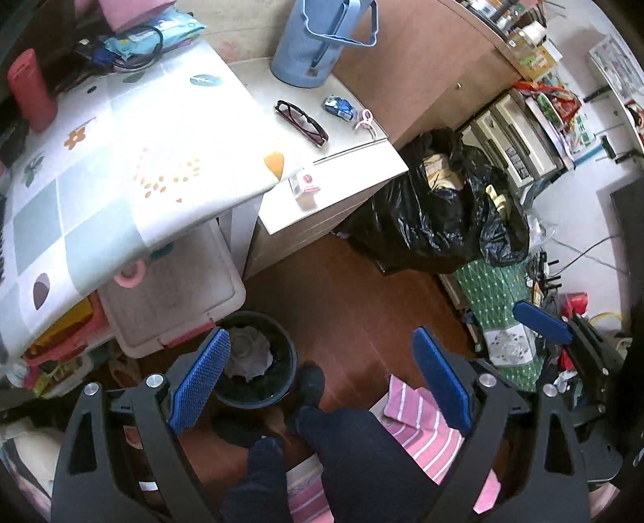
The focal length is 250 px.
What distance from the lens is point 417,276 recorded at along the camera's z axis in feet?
4.083

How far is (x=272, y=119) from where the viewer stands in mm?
453

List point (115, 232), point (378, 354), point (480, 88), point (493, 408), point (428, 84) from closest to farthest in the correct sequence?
point (493, 408), point (115, 232), point (428, 84), point (480, 88), point (378, 354)

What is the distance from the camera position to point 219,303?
39.7cm

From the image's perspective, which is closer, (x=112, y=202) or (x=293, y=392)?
(x=112, y=202)

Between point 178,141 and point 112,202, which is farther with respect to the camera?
point 178,141

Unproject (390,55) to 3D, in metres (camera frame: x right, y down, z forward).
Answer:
(0.160, -0.476, 0.417)

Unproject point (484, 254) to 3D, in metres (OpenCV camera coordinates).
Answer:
(0.470, -0.018, 0.613)

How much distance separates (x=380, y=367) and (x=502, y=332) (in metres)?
0.656

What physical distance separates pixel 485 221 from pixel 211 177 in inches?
26.65

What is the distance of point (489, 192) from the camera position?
0.624 m

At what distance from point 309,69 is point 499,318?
4.108 ft

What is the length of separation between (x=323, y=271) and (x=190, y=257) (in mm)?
707

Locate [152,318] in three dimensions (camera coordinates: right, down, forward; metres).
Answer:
(-0.286, 0.096, 0.343)

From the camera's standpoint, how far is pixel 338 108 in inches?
19.45

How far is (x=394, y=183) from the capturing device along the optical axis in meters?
0.700

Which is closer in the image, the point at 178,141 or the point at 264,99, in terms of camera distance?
the point at 178,141

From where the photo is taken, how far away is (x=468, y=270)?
0.988 m

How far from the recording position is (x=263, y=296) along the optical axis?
0.943 meters

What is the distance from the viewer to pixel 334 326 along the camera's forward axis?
1.015 meters

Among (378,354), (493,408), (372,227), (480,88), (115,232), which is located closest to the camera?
(493,408)

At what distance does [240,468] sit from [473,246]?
116.0 cm

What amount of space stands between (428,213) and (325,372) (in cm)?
71.5
